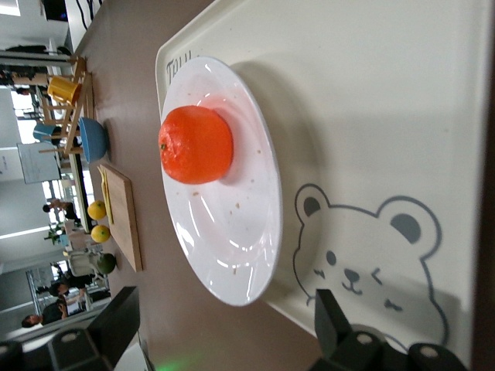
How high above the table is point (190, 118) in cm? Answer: ~4.7 centimetres
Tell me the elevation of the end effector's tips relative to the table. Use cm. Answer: ~8.6 centimetres
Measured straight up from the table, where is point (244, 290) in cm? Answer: ~3.0 centimetres
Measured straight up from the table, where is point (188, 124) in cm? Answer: ~5.1 centimetres
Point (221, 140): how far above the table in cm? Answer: ~2.3 centimetres
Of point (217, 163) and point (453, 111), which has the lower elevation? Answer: Point (453, 111)
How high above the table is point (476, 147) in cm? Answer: ~0.0 centimetres
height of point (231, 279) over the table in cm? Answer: ~2.8 centimetres
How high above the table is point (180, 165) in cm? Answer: ~6.1 centimetres
